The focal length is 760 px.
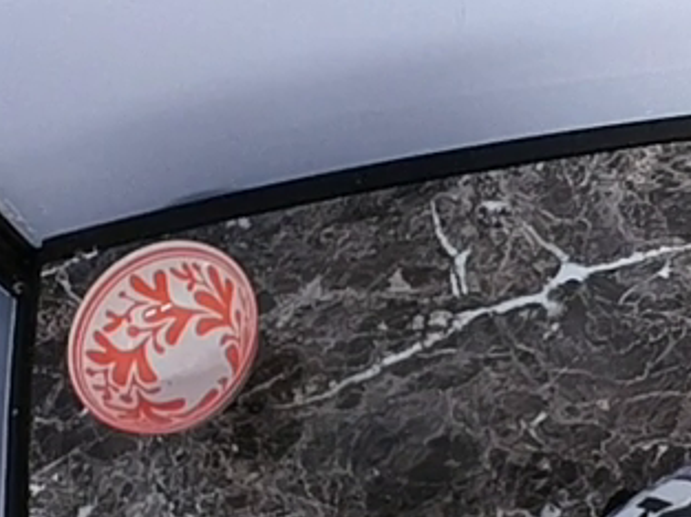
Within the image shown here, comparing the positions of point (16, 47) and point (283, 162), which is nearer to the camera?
point (16, 47)

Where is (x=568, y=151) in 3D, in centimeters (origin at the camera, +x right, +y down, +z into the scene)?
(14.8, -7.3, 49.0)

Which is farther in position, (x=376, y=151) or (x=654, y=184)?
(x=376, y=151)

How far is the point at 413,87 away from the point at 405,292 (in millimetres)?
128

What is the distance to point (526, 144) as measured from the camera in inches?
19.71

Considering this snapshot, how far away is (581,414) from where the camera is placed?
15.65 inches

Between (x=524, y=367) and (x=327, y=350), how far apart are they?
0.12 metres

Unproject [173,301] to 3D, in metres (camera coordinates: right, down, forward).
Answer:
(-0.104, 0.025, 0.453)

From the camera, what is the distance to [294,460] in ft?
1.36

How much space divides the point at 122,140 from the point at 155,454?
0.20 metres

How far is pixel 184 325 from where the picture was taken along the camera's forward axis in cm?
45.4

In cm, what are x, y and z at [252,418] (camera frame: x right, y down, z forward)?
(-5.4, 9.2, 43.2)

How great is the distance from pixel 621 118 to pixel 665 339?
0.17 meters

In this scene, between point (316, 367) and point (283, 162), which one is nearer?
point (316, 367)

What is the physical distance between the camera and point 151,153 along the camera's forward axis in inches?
19.40

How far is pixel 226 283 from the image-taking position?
43.1 centimetres

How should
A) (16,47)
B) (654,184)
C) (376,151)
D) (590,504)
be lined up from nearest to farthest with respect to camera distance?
(590,504), (16,47), (654,184), (376,151)

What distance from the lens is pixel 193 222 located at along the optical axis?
523mm

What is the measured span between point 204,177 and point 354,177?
0.340 ft

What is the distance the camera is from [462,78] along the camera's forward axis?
0.46 meters

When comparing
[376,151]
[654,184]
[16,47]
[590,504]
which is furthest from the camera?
[376,151]

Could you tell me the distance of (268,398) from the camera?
437mm

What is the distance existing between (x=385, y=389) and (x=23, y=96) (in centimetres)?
28.2
